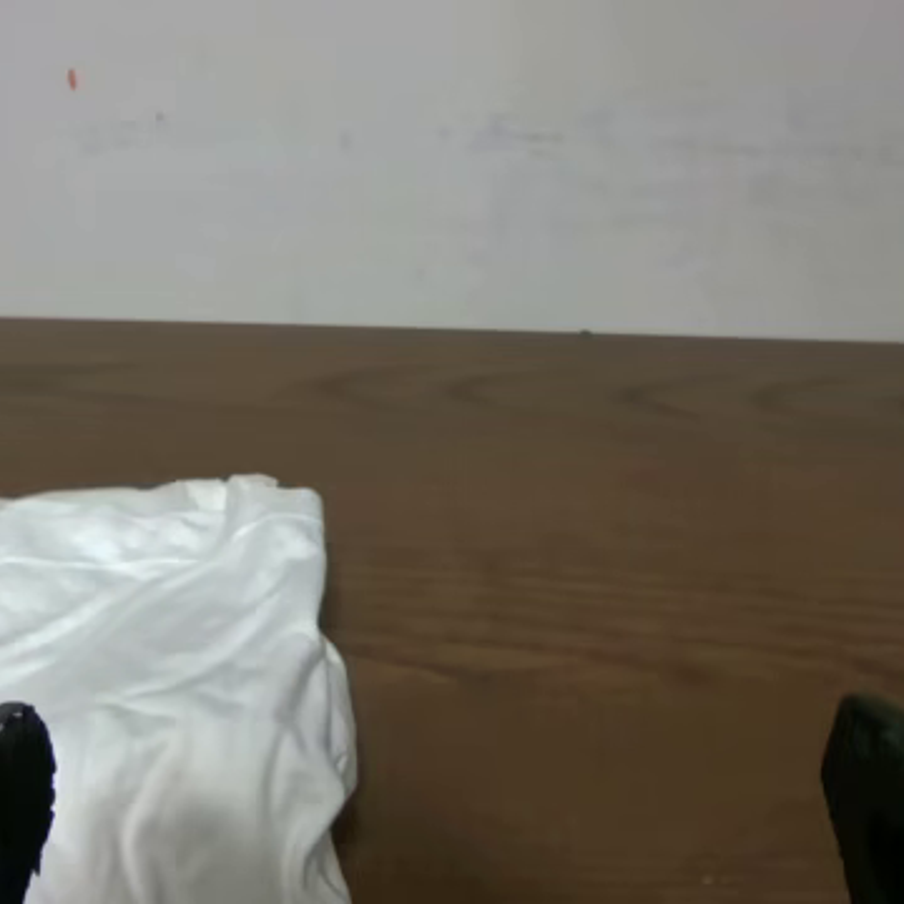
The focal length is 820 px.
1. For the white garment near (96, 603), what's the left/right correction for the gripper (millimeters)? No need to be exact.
left 112 mm
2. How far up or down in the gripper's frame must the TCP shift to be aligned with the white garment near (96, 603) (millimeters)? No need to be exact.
down 98 mm
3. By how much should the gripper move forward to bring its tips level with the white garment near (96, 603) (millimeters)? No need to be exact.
158 mm
